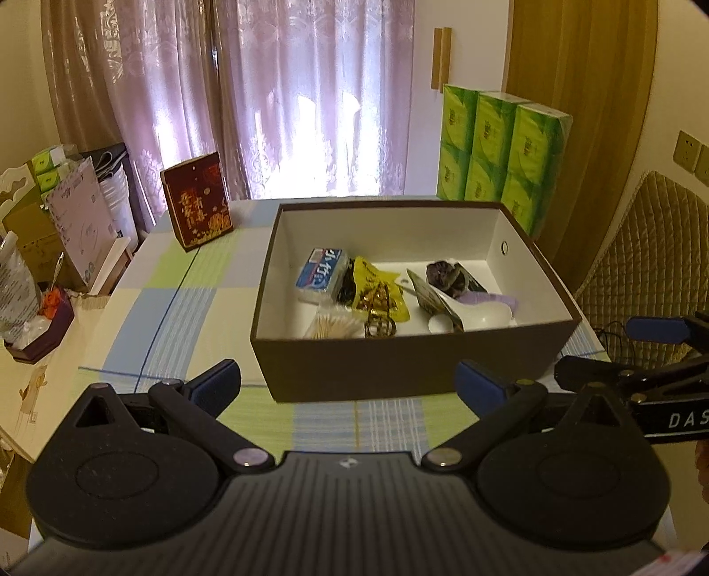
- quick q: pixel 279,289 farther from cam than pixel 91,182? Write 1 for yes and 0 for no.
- 0
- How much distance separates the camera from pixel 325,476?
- 5.4 centimeters
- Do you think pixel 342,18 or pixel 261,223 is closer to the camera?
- pixel 261,223
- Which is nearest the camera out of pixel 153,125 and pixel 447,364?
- pixel 447,364
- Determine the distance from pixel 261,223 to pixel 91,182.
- 96.3 centimeters
